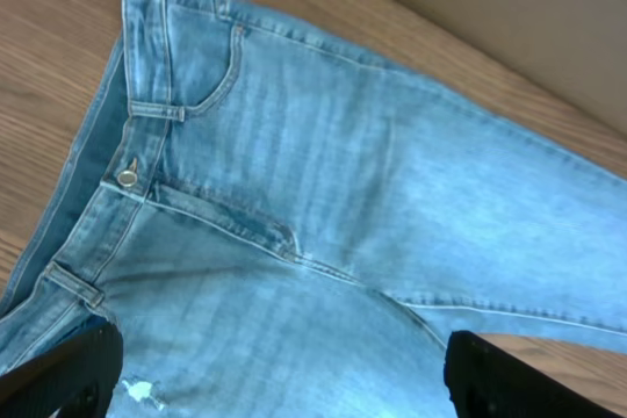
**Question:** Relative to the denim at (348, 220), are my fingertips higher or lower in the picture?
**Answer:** lower

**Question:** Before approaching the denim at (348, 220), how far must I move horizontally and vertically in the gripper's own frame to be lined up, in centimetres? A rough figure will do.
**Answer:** right by 6 cm, down by 10 cm

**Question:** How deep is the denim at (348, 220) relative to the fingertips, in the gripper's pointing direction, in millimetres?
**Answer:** roughly 249 mm

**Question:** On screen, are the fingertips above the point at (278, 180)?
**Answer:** no

